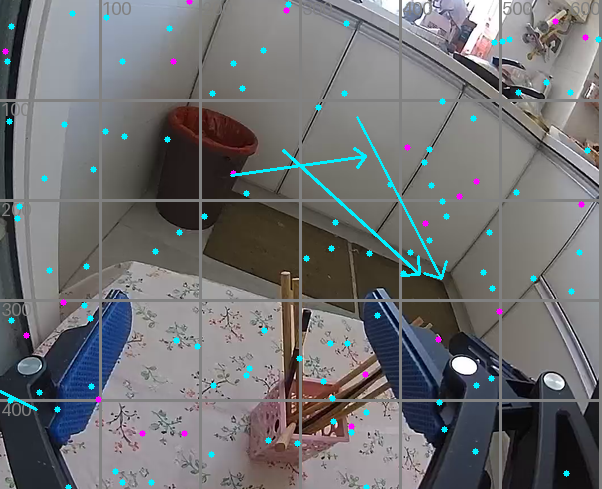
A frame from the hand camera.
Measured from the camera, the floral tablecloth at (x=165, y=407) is 351 mm away.
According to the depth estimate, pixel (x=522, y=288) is 959 mm from the camera.
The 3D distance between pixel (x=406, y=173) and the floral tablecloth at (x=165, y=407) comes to 1031 mm.
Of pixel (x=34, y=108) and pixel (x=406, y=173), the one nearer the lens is pixel (x=34, y=108).
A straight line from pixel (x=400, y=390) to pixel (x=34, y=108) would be 265 mm long.
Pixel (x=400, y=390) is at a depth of 90 mm.
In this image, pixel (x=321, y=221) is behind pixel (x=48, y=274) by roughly 972 mm.
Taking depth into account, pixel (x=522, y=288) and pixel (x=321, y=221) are 761 mm apart.
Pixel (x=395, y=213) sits 1237 mm from the camera.
